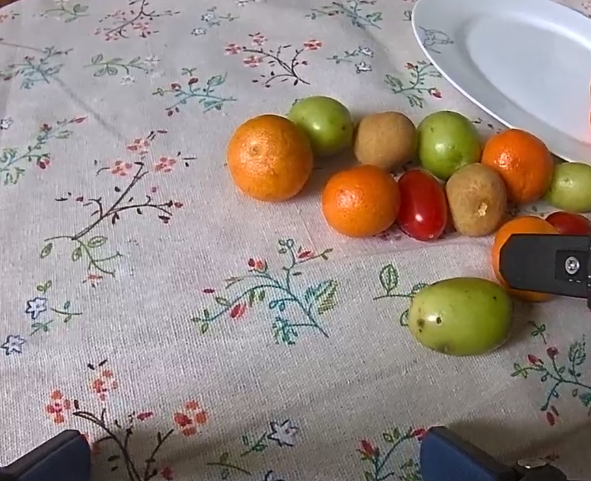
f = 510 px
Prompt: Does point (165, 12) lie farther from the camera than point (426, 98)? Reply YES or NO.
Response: YES

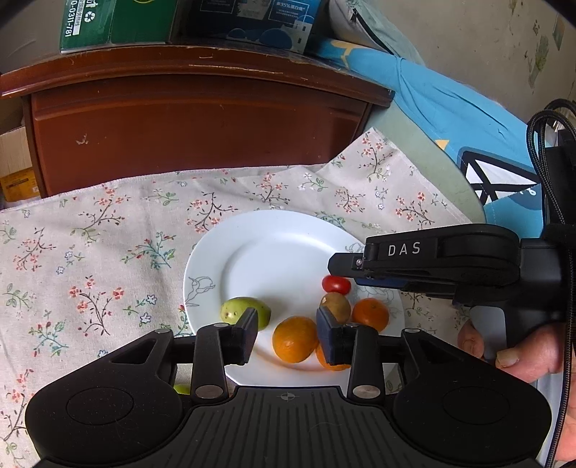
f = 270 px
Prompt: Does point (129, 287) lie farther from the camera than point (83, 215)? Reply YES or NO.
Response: NO

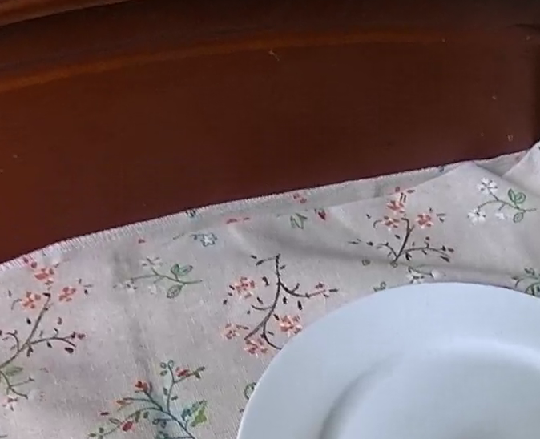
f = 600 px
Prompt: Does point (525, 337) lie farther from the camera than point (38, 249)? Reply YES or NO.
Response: NO

